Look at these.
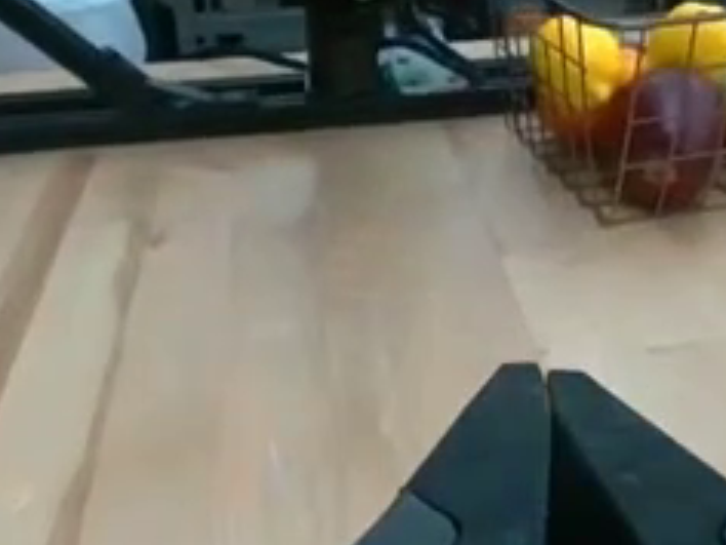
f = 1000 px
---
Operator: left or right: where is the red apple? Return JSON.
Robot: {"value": "right"}
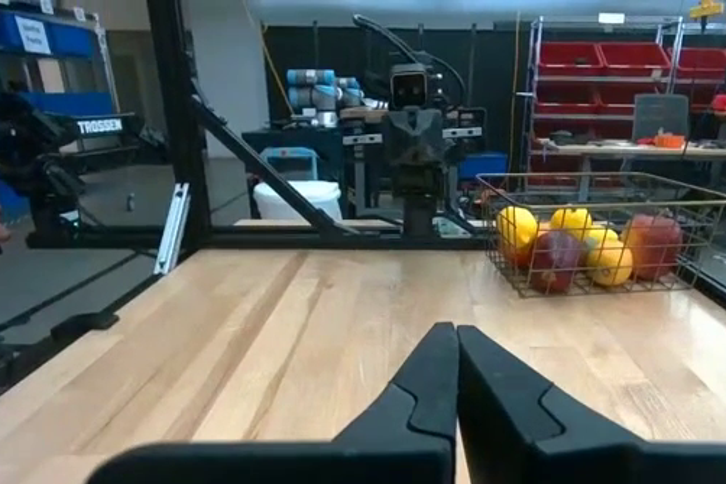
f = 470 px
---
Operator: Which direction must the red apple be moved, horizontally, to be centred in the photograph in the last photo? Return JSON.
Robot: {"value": "left"}
